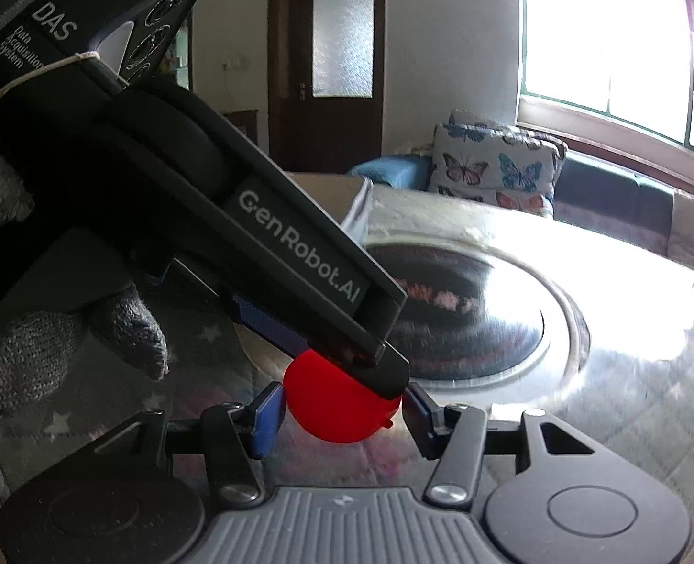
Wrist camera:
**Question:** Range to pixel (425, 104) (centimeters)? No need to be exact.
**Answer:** around 182 cm

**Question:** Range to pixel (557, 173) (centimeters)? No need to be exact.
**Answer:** around 145 cm

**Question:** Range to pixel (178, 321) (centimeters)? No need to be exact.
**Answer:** around 27 cm

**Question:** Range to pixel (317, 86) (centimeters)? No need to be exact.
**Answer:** around 238 cm

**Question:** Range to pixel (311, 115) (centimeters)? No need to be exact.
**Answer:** around 240 cm

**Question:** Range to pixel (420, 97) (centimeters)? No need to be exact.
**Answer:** around 181 cm

